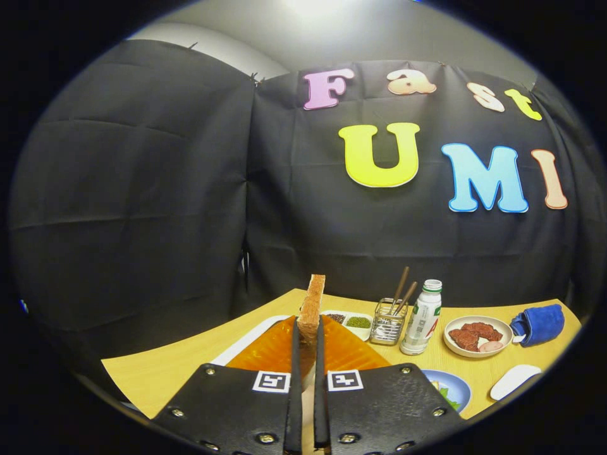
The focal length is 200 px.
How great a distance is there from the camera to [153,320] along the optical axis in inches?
20.40

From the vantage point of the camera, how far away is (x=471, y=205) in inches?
20.02

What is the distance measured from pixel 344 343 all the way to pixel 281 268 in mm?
778

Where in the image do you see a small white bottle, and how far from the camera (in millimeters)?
[422, 318], 305 millimeters

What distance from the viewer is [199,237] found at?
71.1 centimetres

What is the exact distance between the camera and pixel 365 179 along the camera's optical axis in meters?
0.689

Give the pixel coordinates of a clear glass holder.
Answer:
[387,323]

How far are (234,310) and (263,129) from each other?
0.988 meters

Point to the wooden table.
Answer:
[181,363]

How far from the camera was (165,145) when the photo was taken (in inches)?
21.46

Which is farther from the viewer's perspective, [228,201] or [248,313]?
[228,201]

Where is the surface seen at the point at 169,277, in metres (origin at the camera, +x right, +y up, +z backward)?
(-0.490, -0.207, -0.603)

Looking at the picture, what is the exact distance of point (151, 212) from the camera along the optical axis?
543mm

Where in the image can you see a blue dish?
(452, 387)

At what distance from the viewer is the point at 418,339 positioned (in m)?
0.303

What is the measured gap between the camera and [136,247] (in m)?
0.499

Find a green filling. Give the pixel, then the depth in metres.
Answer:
(358, 322), 0.485 metres

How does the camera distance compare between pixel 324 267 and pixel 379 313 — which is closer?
pixel 379 313

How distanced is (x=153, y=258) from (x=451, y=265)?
3.351 ft

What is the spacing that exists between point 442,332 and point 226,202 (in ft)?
3.033

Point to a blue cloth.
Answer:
[539,323]

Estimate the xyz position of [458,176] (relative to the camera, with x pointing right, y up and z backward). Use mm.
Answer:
(532, 206, -529)

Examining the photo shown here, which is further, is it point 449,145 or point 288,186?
point 288,186
